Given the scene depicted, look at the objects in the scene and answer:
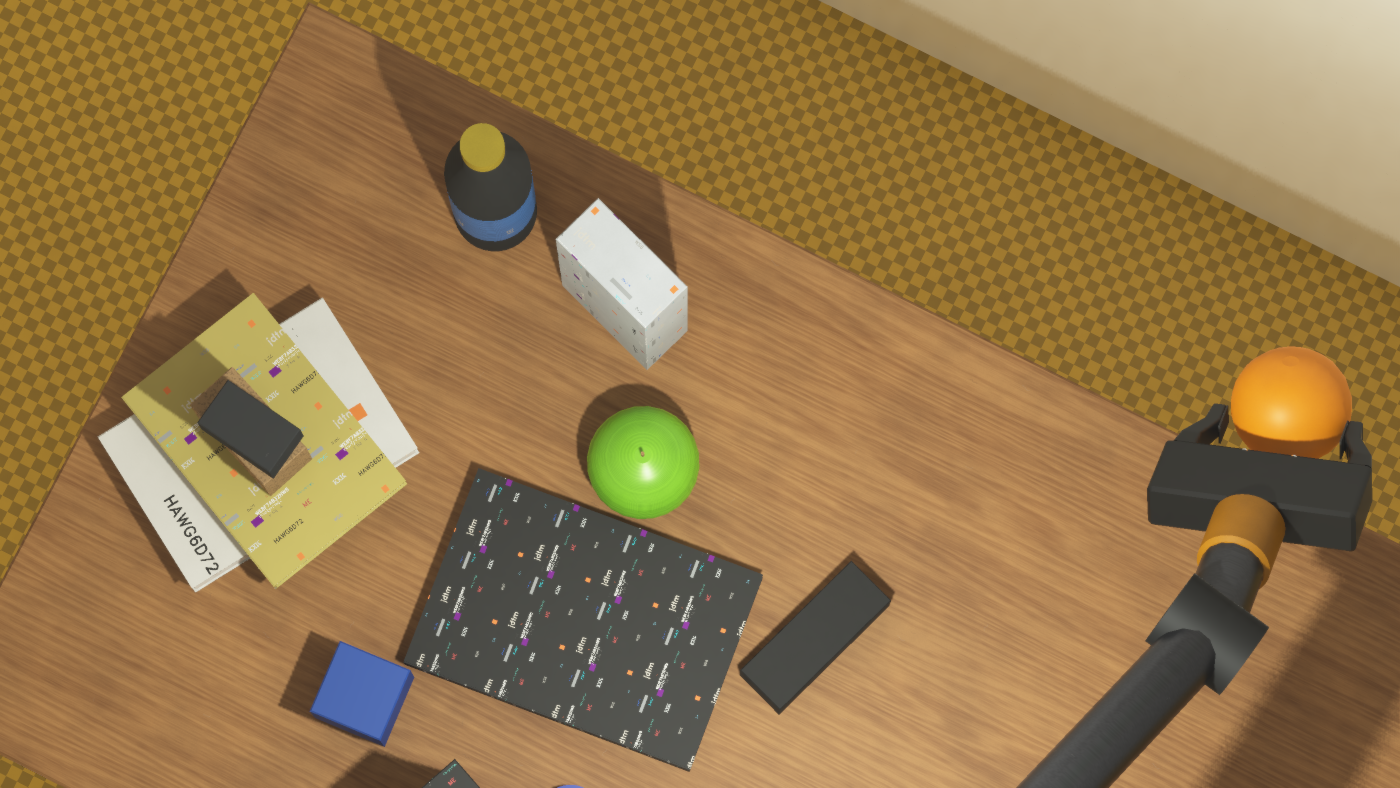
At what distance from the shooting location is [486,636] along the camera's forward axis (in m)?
3.536

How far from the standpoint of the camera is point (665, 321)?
3461 mm

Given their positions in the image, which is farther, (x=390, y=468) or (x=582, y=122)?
(x=582, y=122)

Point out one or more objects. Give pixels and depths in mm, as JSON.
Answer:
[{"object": "book", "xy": [298, 397], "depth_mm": 3540}, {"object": "bottle", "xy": [490, 188], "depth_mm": 3431}]

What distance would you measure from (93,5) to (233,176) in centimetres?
80.2

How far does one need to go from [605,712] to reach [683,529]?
144 mm

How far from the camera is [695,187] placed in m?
4.340

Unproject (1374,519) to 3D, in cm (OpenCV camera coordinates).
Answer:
(57.7, 10.7, 429.7)

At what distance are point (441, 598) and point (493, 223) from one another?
27.0cm

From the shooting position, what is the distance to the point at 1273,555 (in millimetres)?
3327

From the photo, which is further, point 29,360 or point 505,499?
point 29,360

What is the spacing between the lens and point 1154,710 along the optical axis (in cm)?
320.6

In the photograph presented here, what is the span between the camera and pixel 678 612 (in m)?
3.539

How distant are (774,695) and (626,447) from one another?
202mm

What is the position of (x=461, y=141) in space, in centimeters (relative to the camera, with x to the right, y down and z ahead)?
(-16.0, -17.0, 337.5)

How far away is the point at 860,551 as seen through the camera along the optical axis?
11.697 feet

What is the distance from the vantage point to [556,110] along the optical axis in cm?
435.0
